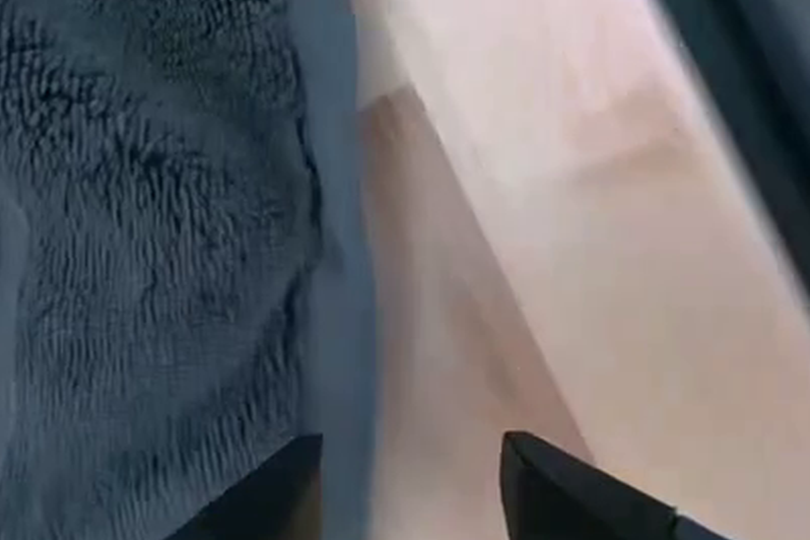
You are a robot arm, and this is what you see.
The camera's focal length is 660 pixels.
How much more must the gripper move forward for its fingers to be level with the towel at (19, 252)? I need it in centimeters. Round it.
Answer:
Approx. 6 centimeters.
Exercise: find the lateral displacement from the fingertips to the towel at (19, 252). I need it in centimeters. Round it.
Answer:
For the towel at (19, 252): 9 centimeters left.
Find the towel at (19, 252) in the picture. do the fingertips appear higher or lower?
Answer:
The fingertips are lower in the picture.
